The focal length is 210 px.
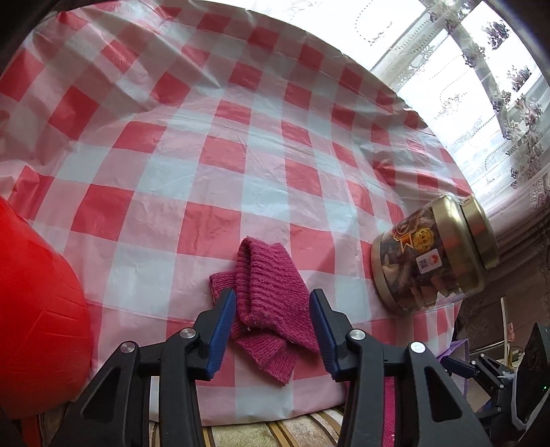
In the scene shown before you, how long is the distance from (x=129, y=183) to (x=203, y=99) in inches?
7.82

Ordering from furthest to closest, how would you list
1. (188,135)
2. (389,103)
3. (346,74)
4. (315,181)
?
(389,103) → (346,74) → (315,181) → (188,135)

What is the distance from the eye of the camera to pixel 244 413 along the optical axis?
130mm

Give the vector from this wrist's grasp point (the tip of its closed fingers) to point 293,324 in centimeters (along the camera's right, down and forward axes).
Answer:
(1.9, 3.8, 3.7)

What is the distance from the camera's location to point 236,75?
30.8 centimetres

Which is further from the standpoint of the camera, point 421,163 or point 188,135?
point 421,163

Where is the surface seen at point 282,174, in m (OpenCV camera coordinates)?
(0.015, -0.082, 0.269)

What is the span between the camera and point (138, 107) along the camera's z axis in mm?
208

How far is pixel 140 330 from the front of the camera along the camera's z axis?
0.420ft

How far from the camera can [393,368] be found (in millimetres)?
62

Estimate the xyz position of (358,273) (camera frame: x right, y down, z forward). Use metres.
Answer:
(0.111, 0.046, 0.251)

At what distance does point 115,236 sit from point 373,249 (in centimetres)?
30.7

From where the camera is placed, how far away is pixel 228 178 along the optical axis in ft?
0.751

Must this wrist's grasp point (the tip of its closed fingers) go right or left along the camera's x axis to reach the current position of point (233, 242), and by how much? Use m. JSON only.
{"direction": "left", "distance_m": 0.035}

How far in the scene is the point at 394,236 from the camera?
0.246 meters

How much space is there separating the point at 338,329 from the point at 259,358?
86mm

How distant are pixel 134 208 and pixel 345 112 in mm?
449

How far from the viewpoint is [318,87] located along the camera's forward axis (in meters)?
0.365

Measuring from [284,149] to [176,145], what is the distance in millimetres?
156

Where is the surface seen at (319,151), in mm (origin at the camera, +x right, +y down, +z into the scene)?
(84, -147, 337)

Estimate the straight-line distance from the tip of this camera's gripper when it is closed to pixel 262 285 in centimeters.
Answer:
2.6

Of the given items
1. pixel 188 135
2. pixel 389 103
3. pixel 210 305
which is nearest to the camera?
pixel 210 305

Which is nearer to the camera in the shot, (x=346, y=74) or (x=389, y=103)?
(x=346, y=74)

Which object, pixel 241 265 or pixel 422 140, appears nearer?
pixel 241 265

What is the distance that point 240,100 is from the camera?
311 mm

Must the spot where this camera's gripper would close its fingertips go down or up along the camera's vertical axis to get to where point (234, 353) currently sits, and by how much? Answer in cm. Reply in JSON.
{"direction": "down", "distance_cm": 5.9}

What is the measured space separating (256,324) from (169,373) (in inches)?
3.99
